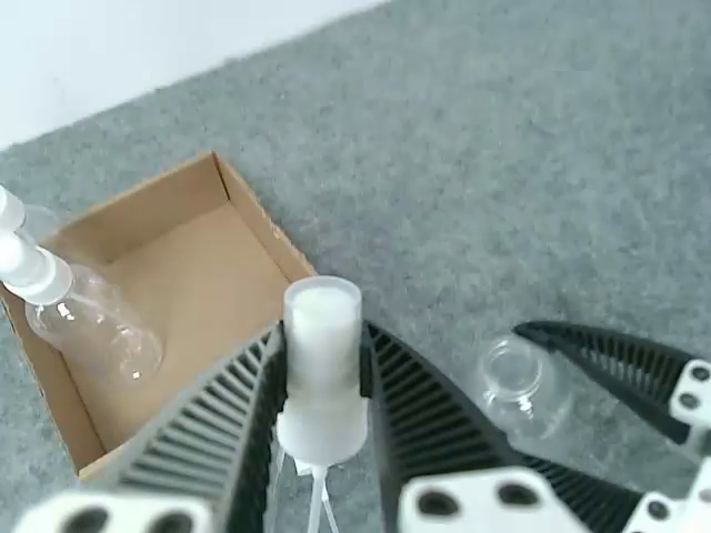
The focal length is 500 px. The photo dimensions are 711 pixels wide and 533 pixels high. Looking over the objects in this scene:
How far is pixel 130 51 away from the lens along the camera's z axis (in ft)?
1.380

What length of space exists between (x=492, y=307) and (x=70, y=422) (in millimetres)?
268

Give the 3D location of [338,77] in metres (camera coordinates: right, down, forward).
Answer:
(-0.015, -0.179, 0.469)

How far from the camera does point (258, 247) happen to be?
372 mm

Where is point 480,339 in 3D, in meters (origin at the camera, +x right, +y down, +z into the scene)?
(0.085, 0.047, 0.336)

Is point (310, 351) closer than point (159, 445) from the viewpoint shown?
No

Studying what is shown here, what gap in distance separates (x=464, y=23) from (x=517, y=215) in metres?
0.239

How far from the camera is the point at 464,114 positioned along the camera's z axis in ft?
1.453

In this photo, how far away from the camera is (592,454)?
29.6cm

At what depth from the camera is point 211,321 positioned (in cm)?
34.2

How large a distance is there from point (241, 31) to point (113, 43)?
112 millimetres

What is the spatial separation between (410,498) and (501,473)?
0.60 inches

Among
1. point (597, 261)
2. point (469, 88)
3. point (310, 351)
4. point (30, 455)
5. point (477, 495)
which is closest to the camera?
point (477, 495)

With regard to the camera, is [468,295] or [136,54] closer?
[468,295]

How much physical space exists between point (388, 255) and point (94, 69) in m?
0.289

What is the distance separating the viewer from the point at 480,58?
481mm

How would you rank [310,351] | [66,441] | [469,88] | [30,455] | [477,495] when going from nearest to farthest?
[477,495]
[310,351]
[66,441]
[30,455]
[469,88]

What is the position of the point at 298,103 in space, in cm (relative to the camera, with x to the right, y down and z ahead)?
(-5.0, -14.8, 45.2)

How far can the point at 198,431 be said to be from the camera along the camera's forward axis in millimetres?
90

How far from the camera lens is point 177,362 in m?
0.328

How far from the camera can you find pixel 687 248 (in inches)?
14.58

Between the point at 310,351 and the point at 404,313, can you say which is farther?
the point at 404,313

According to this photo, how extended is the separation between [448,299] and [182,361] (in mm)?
183
